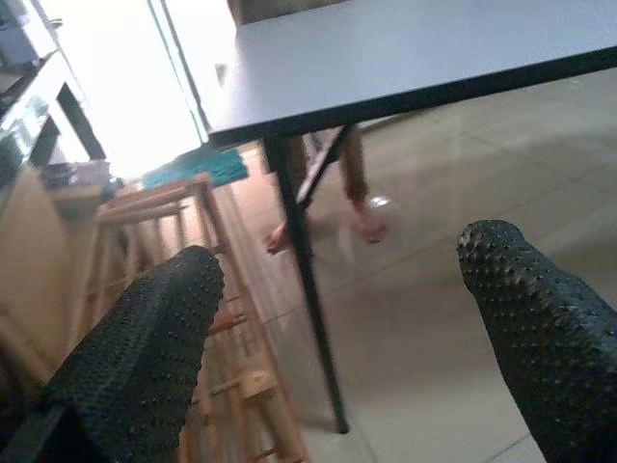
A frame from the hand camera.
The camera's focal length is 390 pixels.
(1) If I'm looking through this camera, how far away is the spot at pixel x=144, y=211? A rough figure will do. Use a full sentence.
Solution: The range from the camera to the spot at pixel x=144, y=211 is 74 cm.
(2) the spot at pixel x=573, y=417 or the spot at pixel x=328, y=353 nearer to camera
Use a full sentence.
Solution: Of the spot at pixel x=573, y=417 and the spot at pixel x=328, y=353, nearest the camera position is the spot at pixel x=573, y=417.
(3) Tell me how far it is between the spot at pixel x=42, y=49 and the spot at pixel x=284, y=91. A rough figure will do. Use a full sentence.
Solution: The distance from the spot at pixel x=42, y=49 to the spot at pixel x=284, y=91 is 107 cm.
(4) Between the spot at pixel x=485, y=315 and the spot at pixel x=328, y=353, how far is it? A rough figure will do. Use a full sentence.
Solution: In the real scene, the spot at pixel x=328, y=353 and the spot at pixel x=485, y=315 are separated by 61 cm, point to point.
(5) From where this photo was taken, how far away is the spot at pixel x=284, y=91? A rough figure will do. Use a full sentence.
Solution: Measured from the camera, the spot at pixel x=284, y=91 is 44 cm away.
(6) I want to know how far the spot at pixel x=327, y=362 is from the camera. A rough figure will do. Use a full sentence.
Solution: The camera is separated from the spot at pixel x=327, y=362 by 68 cm.
